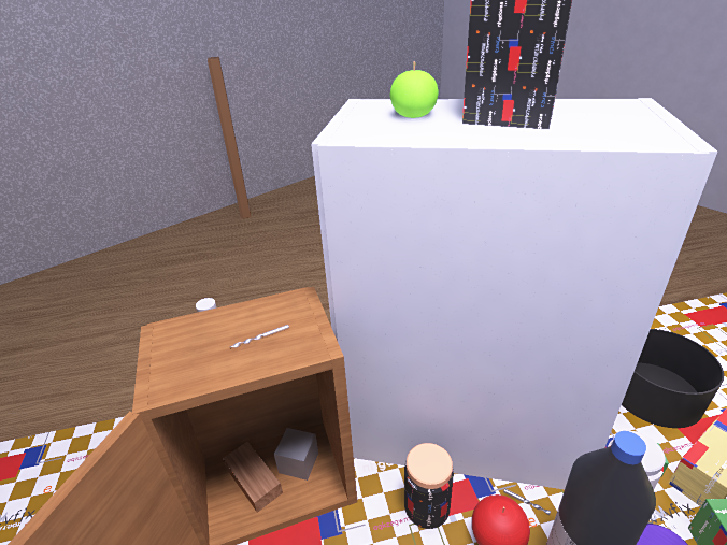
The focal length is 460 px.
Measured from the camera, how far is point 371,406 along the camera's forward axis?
757 mm

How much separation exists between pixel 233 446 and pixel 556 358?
57.6cm

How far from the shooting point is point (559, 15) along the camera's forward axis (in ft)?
1.52

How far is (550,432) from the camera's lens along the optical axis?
71.1 centimetres

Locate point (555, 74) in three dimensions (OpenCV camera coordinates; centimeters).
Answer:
(20.6, -21.2, 49.5)

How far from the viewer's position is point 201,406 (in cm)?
77.3

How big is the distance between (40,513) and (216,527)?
0.35 metres

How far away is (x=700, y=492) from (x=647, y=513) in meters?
0.33

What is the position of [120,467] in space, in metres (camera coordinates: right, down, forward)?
(-0.268, 0.215, 0.518)

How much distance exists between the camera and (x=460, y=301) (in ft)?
1.98

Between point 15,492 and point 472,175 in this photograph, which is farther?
point 15,492

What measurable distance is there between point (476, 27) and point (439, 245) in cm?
24.4

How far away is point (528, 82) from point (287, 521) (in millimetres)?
715

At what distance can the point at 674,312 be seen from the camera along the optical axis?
3.711 feet

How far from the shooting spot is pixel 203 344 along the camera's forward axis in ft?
2.04

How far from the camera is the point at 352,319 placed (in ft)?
2.16

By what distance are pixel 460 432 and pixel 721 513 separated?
0.36 meters

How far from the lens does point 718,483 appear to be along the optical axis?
706 millimetres

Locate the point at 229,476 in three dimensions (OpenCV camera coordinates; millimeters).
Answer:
(-231, 352, 809)
